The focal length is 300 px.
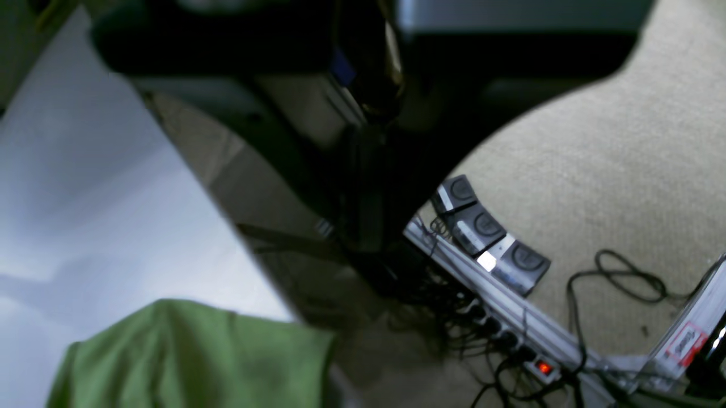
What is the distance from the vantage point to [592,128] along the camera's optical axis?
83.3 cm

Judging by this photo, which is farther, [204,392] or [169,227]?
[169,227]

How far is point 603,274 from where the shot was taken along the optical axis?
712mm

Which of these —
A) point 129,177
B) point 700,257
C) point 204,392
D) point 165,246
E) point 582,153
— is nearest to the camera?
point 204,392

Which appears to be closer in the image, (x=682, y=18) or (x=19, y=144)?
(x=19, y=144)

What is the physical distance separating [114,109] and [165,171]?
0.16m

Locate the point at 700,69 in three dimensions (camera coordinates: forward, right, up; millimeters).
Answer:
(768, 889, 357)

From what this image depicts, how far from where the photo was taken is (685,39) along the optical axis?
0.81m

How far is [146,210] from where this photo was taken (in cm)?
24.6

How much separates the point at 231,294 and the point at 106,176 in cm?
21.9

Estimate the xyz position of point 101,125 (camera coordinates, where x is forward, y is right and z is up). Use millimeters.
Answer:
(341, -293, 88)

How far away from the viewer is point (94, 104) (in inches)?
14.73

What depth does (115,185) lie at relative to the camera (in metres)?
0.28

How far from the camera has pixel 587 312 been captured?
699 mm

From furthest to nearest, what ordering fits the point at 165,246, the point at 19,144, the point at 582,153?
the point at 582,153, the point at 19,144, the point at 165,246

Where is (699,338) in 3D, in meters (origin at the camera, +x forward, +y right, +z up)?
(0.551, 0.635, -0.254)

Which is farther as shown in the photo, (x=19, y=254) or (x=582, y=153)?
(x=582, y=153)

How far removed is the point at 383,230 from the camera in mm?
102

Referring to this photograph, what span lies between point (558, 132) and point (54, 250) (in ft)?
3.44

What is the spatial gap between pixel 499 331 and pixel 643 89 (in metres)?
0.75

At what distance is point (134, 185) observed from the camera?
0.27 meters

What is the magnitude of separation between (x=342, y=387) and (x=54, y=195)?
39.2 cm

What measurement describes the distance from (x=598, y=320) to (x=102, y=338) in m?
0.86
